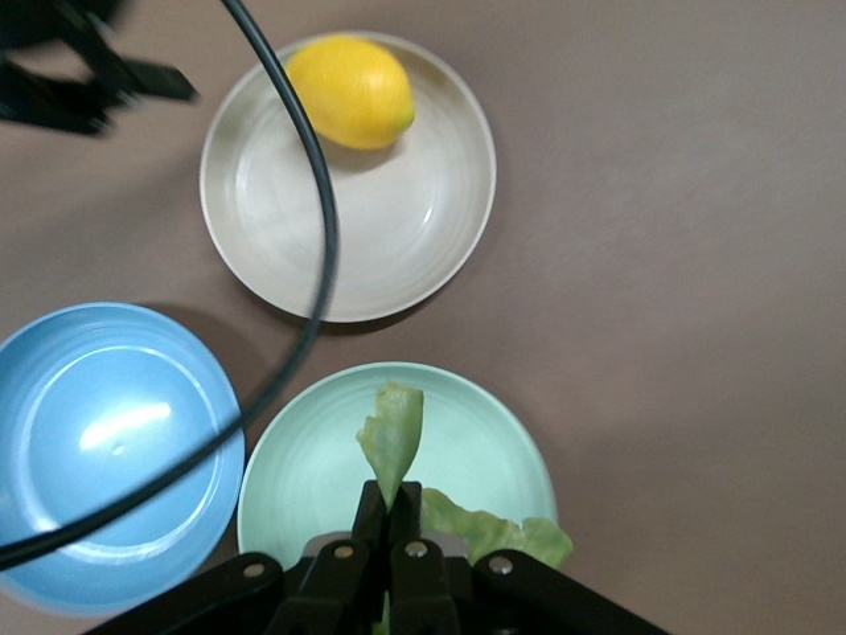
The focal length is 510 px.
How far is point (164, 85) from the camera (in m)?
0.235
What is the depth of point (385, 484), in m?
0.150
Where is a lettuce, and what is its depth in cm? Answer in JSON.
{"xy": [397, 437], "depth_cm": 15.6}
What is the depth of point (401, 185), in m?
0.348
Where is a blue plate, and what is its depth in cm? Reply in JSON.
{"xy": [114, 451], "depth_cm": 33.9}
